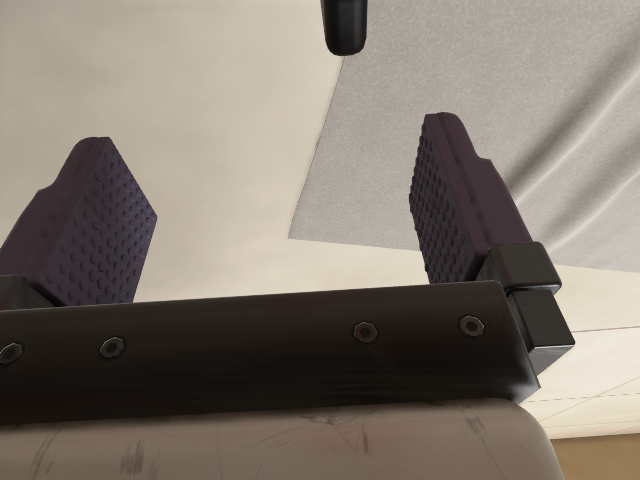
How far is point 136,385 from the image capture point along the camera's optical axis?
0.060 metres

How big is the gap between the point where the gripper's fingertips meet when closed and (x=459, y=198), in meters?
0.063

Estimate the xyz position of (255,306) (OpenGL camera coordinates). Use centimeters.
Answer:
(-1.2, -1.2, -6.8)

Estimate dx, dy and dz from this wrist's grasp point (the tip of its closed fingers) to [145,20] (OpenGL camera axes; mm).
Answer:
(-82, 99, -83)

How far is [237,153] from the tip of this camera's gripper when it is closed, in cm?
17.7

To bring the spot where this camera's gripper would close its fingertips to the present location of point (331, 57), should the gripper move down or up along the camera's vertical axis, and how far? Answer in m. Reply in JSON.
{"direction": "up", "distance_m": 0.090}

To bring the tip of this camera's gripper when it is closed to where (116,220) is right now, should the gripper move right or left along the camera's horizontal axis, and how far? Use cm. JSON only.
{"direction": "left", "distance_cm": 4.7}

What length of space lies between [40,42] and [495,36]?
26.8 centimetres

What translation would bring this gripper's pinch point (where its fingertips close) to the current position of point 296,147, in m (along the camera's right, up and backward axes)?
(-0.003, 0.048, -0.163)

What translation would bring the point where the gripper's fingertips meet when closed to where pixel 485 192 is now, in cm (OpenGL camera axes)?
(5.5, -1.2, 3.8)

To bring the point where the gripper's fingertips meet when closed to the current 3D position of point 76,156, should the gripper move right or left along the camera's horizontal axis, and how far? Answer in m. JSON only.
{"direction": "left", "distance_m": 0.054}

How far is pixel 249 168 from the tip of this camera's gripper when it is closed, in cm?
18.6

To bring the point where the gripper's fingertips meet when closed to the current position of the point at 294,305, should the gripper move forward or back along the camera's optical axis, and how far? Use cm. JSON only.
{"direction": "back", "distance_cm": 6.1}

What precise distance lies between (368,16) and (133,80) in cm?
15.0

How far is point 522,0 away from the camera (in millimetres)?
212

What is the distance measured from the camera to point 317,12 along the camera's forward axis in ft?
0.697

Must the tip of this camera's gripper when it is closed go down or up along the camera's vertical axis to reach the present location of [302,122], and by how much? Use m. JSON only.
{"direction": "up", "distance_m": 0.062}

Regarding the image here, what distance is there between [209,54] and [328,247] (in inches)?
8.95

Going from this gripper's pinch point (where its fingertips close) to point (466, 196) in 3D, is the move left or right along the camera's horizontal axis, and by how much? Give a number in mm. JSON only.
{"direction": "right", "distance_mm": 51}

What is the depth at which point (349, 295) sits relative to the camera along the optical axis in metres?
0.068
